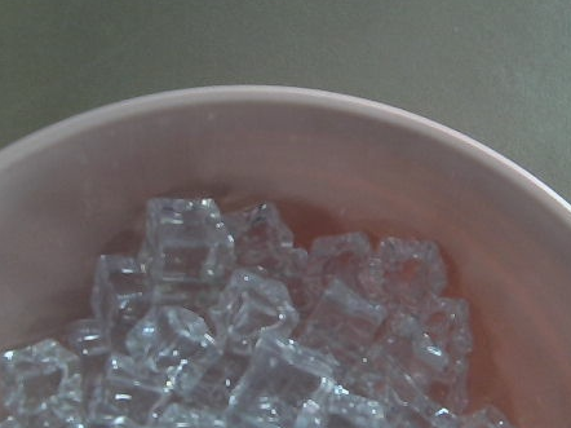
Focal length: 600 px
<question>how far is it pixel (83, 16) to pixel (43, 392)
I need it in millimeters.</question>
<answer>138 millimeters.</answer>
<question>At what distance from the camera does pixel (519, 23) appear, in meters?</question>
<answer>0.23 meters.</answer>
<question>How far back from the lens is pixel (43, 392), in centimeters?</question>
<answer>17 centimeters.</answer>
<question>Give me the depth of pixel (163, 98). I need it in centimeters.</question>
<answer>13 centimeters.</answer>
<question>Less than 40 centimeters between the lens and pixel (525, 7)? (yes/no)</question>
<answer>Yes.</answer>
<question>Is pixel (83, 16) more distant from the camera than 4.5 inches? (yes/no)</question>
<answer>Yes.</answer>
